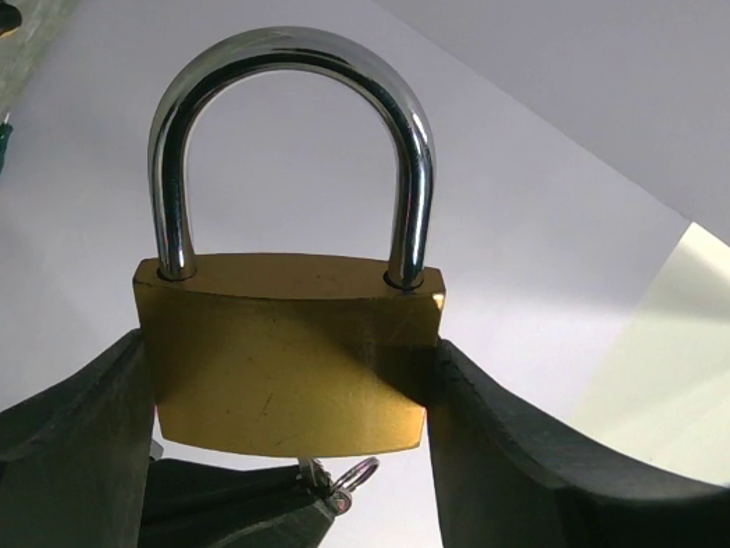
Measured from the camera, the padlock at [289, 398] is 13.3 cm away.
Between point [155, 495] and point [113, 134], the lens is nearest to point [155, 495].
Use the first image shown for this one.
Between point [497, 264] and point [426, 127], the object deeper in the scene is point [497, 264].
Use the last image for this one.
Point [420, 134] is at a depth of 11.1 cm.
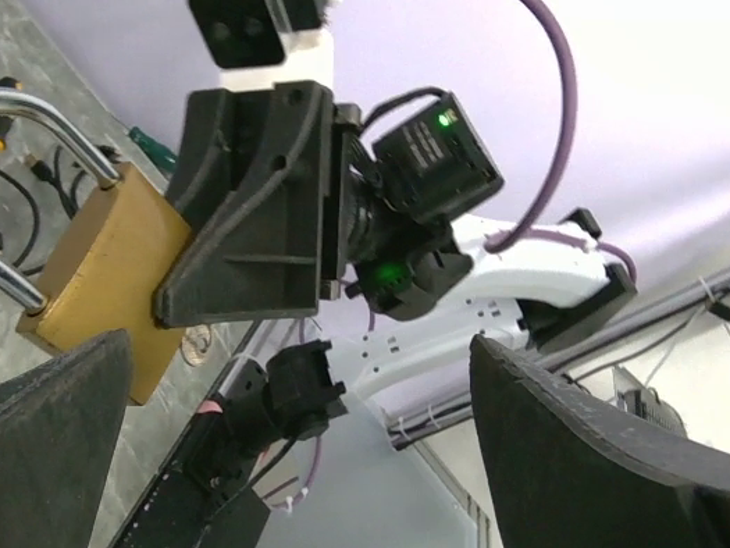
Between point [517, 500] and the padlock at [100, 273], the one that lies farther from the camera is the padlock at [100, 273].
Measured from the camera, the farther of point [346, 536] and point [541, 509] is point [346, 536].
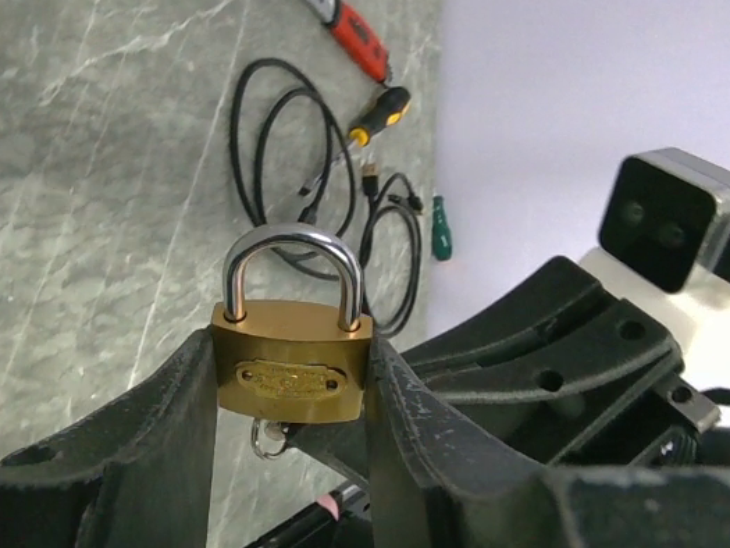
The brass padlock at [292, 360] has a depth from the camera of 13.4 cm.
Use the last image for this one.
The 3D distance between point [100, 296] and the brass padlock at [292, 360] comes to 23.1 cm.
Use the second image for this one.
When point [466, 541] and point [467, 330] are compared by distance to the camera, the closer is point [467, 330].
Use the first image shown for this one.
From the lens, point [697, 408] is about 96.1 cm away.
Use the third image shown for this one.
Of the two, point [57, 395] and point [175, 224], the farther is point [175, 224].
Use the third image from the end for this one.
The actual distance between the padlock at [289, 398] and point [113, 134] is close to 72.1 cm.
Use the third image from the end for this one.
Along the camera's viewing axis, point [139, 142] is 75.8 cm out.
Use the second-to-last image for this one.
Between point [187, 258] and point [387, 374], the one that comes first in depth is point [187, 258].
